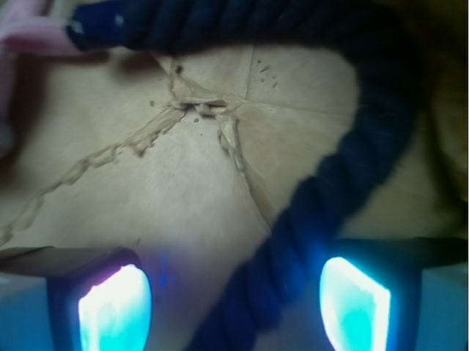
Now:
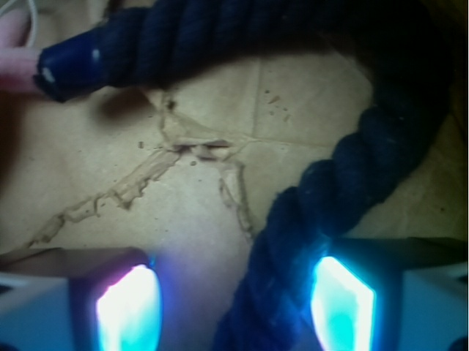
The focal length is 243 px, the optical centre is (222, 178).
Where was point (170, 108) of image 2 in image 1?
[178, 72]
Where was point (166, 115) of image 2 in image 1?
[175, 78]
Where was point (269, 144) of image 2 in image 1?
[259, 106]
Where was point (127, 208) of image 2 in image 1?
[141, 156]
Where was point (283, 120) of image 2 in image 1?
[271, 86]
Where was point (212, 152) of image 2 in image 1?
[212, 110]
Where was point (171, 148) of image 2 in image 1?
[178, 106]
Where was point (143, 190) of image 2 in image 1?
[154, 141]
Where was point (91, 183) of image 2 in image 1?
[109, 135]
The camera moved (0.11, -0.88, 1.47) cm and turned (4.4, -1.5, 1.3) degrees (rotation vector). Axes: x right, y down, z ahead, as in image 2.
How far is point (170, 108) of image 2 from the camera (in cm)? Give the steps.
In image 1: (178, 72)
Lens distortion: small
With the camera's turn undone = (178, 72) rotated by (-4.4, 1.5, -1.3) degrees = (184, 95)
Shift in x = 184 - 170 = 14 px
Pixels from centre = 184 - 222 = -38 px
Depth = (focal length * move right - pixels from centre * move ahead) / shift = (243 * 0.11 - (-38) * 1.47) / 14 = (26.73 - (-55.86)) / 14 = 82.59 / 14 = 5.9 cm
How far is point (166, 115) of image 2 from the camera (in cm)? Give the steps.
In image 1: (175, 78)
Lens distortion: small
With the camera's turn undone = (175, 78) rotated by (-4.4, 1.5, -1.3) degrees = (181, 101)
Shift in x = 181 - 166 = 15 px
Pixels from centre = 181 - 222 = -41 px
Depth = (focal length * move right - pixels from centre * move ahead) / shift = (243 * 0.11 - (-41) * 1.47) / 15 = (26.73 - (-60.27)) / 15 = 87 / 15 = 5.8 cm
